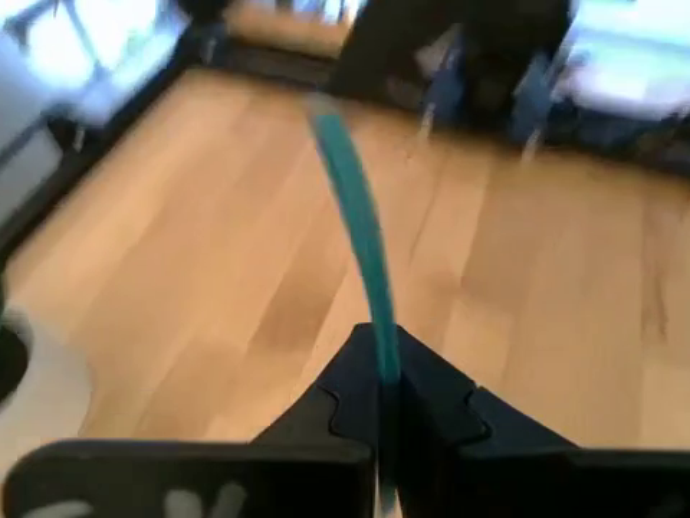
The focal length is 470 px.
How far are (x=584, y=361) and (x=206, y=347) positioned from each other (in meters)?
0.29

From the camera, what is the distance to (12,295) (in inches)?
14.97

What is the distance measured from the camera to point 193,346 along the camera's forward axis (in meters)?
0.36

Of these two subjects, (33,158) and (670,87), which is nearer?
(33,158)

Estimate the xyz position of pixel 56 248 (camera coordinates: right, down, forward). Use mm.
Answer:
(-265, -10, 411)

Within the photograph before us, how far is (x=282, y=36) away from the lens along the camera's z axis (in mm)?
600

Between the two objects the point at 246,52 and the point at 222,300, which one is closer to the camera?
the point at 222,300

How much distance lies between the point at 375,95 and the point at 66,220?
0.36 metres

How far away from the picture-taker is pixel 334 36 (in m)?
0.60

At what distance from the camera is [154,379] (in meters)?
0.34

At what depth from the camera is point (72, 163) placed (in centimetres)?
45.8

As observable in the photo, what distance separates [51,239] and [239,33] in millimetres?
356

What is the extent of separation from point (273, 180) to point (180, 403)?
0.23 meters

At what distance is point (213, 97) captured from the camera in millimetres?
545

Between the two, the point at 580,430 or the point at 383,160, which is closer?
the point at 580,430

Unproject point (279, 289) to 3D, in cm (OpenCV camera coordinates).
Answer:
(-5.6, 2.6, 39.1)

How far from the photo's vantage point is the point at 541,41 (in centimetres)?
42.4
